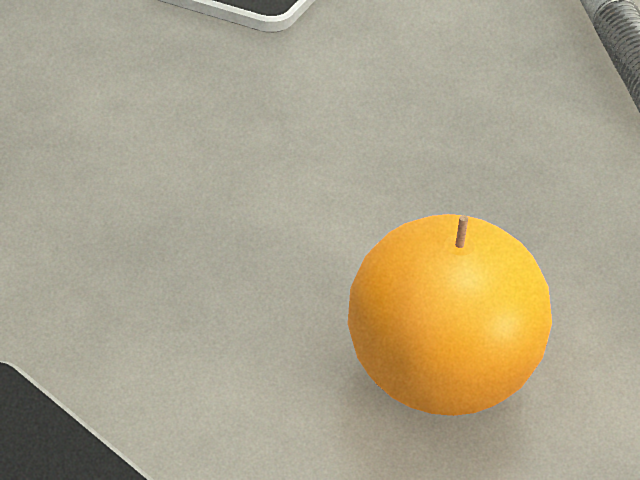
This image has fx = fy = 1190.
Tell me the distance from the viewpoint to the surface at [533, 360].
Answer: 33.8 cm
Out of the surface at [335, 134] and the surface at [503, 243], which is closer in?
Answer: The surface at [503, 243]
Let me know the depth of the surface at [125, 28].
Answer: 51.5 cm
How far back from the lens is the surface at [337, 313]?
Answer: 39.1 cm
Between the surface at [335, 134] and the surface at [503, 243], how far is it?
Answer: 13.9 cm
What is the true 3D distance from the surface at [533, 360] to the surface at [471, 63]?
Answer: 19.9 cm
